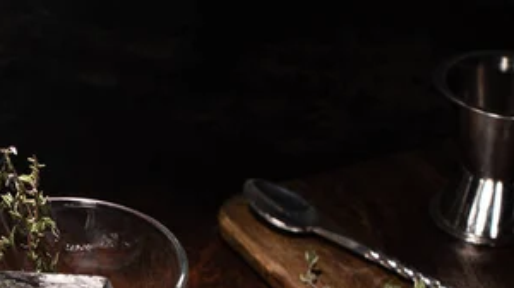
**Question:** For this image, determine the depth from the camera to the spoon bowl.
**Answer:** 82.8 centimetres.

